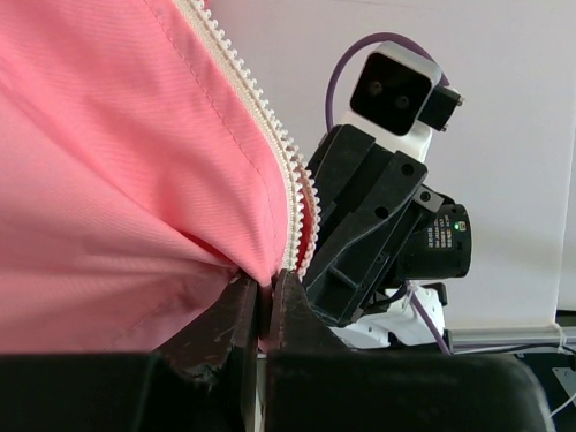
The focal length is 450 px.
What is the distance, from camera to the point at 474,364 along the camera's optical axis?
0.034 meters

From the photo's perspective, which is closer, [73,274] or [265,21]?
[73,274]

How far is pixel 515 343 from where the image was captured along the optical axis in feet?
2.453

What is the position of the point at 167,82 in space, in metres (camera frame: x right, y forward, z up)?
(-0.032, 0.119, 0.035)

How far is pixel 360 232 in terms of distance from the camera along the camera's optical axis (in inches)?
8.65

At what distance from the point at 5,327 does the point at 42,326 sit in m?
0.010

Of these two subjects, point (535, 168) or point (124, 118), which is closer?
point (124, 118)

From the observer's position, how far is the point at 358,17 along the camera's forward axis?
25.68 inches

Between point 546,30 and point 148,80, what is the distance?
26.30 inches

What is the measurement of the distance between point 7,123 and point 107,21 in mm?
36

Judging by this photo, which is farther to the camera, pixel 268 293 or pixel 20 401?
pixel 268 293

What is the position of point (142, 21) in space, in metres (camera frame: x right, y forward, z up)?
(-0.036, 0.114, 0.049)

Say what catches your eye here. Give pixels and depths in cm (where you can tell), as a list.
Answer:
- jacket (91, 180): 11.9 cm
- zipper teeth (260, 103)

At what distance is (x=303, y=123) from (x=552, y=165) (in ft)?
1.238

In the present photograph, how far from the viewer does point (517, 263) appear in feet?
2.385

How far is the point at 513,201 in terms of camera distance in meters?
0.696

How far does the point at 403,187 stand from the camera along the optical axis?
0.800ft

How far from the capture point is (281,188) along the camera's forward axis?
0.457 feet
